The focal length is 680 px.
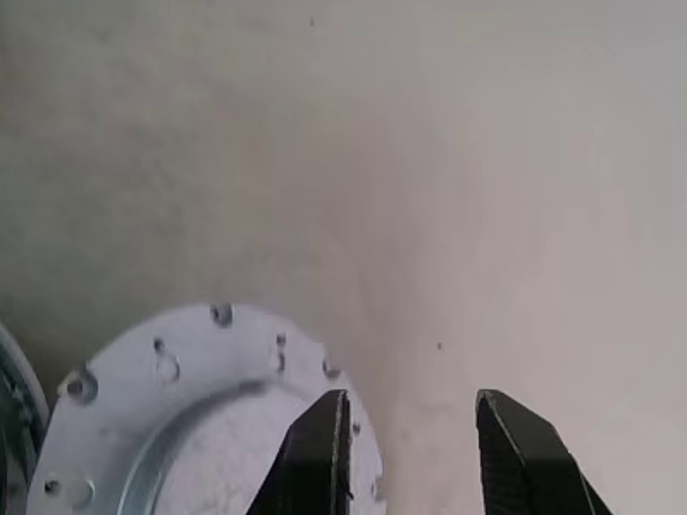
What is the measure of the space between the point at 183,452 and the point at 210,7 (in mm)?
130

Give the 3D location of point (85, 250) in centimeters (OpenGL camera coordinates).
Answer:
(-6.0, 0.1, -15.8)

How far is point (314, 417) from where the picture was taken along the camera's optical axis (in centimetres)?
9.1

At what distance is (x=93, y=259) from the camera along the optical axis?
6.23 inches

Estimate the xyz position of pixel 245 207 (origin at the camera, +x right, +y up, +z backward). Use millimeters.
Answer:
(-26, 13, -183)

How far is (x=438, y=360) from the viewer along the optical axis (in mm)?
196

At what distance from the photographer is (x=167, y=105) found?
18.1 cm

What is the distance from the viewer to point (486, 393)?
0.320ft

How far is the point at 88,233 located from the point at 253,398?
0.058 m

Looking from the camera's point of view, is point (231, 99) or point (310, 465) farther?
point (231, 99)

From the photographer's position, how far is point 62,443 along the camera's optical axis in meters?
0.114

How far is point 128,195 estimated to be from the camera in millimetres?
168

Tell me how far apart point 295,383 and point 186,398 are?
3.0cm

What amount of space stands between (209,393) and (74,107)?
82 mm

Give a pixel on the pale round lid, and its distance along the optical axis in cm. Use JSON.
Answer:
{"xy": [212, 505], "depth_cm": 12.4}

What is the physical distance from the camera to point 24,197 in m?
0.155

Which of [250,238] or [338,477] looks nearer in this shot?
[338,477]
